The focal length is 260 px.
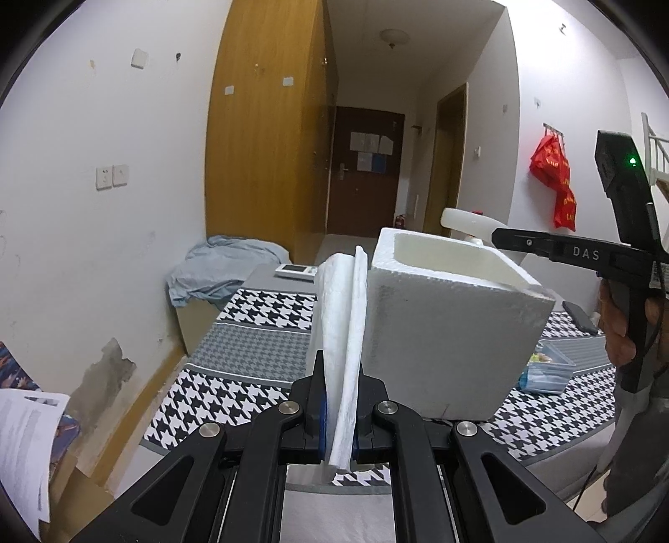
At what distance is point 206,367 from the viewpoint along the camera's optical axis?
0.961 feet

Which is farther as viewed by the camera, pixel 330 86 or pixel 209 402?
pixel 330 86

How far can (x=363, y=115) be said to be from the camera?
3189 mm

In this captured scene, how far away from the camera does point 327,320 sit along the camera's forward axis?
0.11m

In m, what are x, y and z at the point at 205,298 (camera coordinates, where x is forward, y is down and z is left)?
(1.066, 0.036, 0.596)

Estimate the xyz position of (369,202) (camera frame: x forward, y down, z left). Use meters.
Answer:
(3.790, -1.360, -0.511)

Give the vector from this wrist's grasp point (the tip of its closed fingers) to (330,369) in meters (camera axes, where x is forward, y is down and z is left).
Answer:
(-0.039, -0.006, 0.002)

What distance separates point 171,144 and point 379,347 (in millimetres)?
1341

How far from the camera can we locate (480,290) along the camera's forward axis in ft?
0.59

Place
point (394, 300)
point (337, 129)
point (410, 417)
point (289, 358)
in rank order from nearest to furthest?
point (410, 417)
point (394, 300)
point (289, 358)
point (337, 129)

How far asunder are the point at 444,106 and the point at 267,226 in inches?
91.77

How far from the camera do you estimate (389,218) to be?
387.7 centimetres

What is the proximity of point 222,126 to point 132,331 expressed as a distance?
121.9cm

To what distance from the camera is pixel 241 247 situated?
1403 mm

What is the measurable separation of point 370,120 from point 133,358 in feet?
13.04

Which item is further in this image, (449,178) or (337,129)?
(337,129)

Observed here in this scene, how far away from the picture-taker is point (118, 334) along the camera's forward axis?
0.76 metres

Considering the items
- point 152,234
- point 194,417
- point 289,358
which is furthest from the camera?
point 152,234

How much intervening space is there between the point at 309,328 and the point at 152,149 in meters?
1.11

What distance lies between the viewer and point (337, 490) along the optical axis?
0.565 feet

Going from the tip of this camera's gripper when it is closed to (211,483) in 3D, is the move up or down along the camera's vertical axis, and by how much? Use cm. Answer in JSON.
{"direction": "down", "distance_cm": 1.7}

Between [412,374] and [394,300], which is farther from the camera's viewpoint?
[412,374]

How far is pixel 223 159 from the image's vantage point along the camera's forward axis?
1285 mm

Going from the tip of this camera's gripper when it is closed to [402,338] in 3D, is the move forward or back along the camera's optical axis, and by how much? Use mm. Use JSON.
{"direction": "forward", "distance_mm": 80}

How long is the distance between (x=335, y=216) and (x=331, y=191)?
0.40 m

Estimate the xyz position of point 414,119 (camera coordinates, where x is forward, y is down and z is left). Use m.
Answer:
(3.159, -2.608, -1.179)

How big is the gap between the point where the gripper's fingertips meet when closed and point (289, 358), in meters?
0.22
